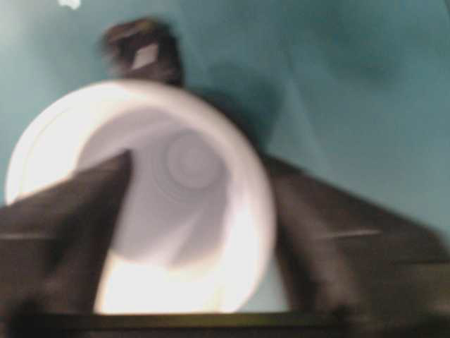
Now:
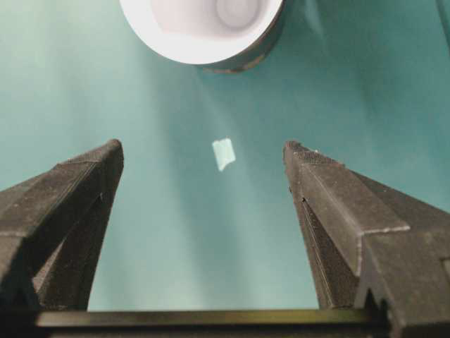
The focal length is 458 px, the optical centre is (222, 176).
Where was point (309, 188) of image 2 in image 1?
moved
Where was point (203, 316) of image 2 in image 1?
on the gripper
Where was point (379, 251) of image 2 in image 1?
on the gripper
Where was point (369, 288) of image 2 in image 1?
on the gripper
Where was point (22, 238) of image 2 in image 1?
on the gripper
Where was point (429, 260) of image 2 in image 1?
on the gripper
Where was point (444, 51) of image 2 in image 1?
out of view
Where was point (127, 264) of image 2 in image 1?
out of view
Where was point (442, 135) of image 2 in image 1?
out of view
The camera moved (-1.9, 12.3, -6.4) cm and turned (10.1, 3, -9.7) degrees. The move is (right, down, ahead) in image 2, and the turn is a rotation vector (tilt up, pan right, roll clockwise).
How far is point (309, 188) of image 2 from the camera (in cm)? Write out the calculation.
Same point in image 1: it moved, so can't triangulate
Estimated depth ≈ 12.1 cm
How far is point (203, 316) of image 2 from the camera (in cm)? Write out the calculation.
Same point in image 1: it moves with the camera, so can't triangulate
Estimated depth ≈ 7.5 cm
